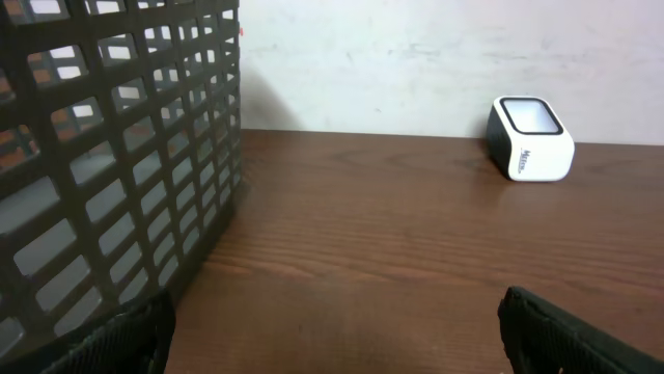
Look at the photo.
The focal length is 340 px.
Operator: Tell me the distance from the viewpoint to the surface at (452, 217). Use cm.
Robot: 40.7
Operator: If I'm looking through this camera, how far away is the surface at (17, 308), in cm?
Robot: 13.6
Operator: Guess how far the surface at (11, 106) is from the lens. Use cm.
Robot: 12.1
